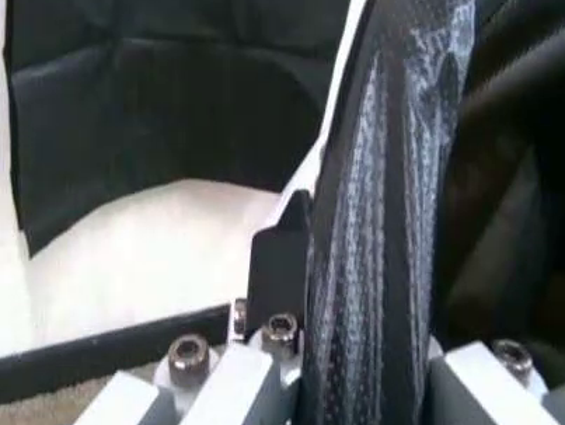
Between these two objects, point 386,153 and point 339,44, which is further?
point 339,44

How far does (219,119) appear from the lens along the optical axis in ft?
1.44

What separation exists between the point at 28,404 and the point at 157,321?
0.16 metres

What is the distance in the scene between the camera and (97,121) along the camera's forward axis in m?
0.35

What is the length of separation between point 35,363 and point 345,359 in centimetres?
50.6

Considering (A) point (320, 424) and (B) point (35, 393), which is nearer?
(A) point (320, 424)

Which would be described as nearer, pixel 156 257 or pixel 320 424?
pixel 320 424

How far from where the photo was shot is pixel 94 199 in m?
0.39

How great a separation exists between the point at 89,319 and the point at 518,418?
515 millimetres

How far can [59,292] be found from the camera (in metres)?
0.47

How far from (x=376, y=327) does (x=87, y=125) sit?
32.2cm

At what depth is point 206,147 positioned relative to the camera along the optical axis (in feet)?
1.48

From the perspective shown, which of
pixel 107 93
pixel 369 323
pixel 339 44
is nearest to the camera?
pixel 369 323

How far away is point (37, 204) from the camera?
1.105 ft

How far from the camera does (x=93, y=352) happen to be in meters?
0.53

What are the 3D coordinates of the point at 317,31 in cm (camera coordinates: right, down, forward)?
(3.4, -13.0, 43.8)

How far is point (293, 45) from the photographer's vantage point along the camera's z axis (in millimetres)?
432

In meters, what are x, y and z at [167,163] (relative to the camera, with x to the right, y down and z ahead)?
(-0.110, -0.035, 0.435)

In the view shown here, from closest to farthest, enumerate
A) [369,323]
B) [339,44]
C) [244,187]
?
[369,323]
[339,44]
[244,187]

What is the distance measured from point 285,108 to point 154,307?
25.1 cm

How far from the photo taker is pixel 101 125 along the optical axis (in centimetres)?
35.9

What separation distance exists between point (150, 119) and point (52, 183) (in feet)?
0.30

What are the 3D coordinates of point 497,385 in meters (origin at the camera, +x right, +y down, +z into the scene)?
(0.036, 0.022, 0.076)
